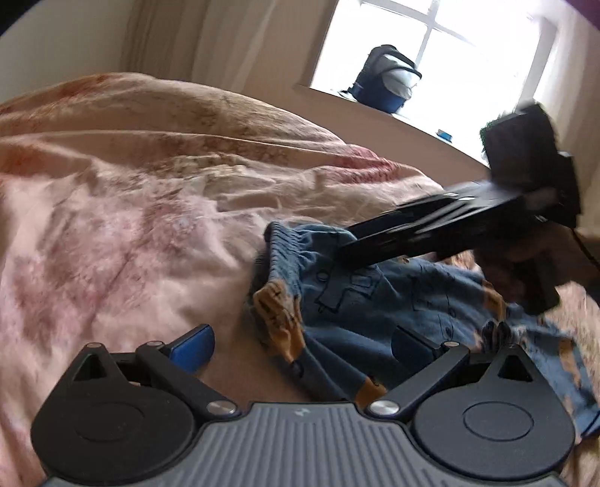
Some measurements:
Who's closer to the camera, the point at (304, 351) or the point at (425, 243)?
A: the point at (425, 243)
B: the point at (304, 351)
Answer: B
Quick one: the point at (285, 394) nearer the lens than the point at (115, 339)?
A: Yes
B: No
Answer: B
Which is farther away in this picture, the point at (104, 62) or the point at (264, 374)?
A: the point at (104, 62)
B: the point at (264, 374)
Answer: A
Tell me the distance from the viewpoint to the point at (222, 227).
A: 12.5 cm
B: 20.1 cm
Answer: B
